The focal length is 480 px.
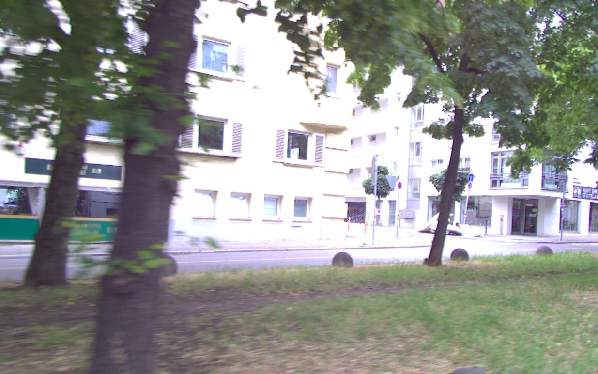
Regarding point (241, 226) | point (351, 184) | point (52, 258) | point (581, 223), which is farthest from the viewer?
point (351, 184)

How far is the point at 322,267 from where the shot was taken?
8897 millimetres

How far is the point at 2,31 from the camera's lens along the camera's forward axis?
2663mm

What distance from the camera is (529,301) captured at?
253 inches

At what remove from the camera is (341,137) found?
22.0 metres

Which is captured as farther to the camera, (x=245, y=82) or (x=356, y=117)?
(x=356, y=117)

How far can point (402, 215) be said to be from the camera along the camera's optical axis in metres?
38.5

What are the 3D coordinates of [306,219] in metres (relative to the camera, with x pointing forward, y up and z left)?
(21.10, -1.41, -0.31)

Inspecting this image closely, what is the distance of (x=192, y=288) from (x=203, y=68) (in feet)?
15.0

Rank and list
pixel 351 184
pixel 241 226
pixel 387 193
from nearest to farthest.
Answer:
pixel 241 226, pixel 387 193, pixel 351 184

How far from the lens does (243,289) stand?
6.83 metres

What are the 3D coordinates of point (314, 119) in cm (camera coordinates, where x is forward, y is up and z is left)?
(2092, 279, -69)

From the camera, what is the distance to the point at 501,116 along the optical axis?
754 centimetres

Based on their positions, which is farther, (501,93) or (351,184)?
(351,184)

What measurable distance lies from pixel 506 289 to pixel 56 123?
6.20 meters

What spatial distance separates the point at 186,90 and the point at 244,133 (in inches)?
663

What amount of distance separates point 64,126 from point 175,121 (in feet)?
4.65

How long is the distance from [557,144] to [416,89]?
13018mm

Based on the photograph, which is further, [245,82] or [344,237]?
[344,237]

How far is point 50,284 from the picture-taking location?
673 centimetres

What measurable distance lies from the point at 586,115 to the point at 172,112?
45.1 feet

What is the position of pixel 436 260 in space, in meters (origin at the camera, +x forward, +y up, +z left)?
(10.82, -1.61, -3.12)

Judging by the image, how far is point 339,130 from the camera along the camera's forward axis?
22.0m
